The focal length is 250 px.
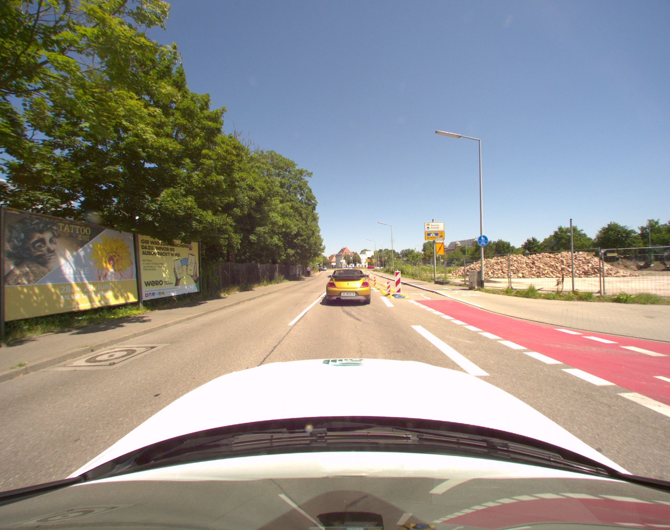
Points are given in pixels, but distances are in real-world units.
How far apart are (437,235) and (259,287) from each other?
14.6m

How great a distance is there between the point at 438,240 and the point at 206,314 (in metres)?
16.2

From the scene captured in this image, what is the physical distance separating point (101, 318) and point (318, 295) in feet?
28.2

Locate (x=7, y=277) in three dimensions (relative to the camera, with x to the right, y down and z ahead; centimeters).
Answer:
(-771, 31, 582)

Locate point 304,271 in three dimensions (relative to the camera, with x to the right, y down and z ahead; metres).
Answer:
(-6.67, 1.43, 48.12)

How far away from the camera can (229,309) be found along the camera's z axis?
10064mm

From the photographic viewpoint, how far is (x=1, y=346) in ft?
16.9

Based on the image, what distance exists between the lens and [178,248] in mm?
11839

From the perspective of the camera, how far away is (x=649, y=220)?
245 ft

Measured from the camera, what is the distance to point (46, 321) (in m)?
6.60

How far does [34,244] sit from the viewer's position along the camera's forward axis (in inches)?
252

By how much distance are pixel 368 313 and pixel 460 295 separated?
6.61 meters

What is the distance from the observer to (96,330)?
21.2ft

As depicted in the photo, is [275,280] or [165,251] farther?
[275,280]

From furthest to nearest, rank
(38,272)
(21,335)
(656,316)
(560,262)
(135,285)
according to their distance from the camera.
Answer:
(560,262) > (135,285) > (656,316) > (38,272) > (21,335)

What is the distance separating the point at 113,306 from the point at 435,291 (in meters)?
14.4

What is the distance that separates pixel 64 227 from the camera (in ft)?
23.4

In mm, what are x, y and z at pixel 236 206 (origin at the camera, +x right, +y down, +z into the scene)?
(-5475, -2959, 13303)

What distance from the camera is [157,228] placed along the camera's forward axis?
931 cm

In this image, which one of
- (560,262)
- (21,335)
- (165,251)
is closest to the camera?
(21,335)

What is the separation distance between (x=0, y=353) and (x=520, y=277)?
95.9ft

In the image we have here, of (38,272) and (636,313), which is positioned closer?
(38,272)

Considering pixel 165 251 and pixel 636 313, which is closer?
pixel 636 313
